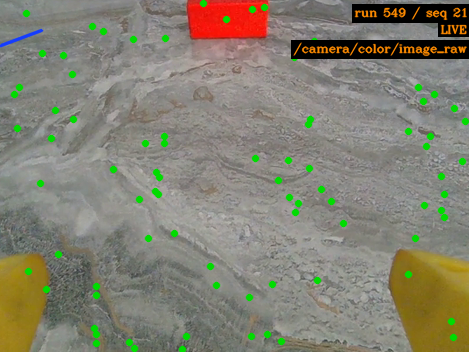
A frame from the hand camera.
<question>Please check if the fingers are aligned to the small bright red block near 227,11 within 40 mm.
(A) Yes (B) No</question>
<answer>B</answer>
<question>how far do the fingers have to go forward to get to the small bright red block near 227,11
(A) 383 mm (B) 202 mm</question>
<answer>B</answer>
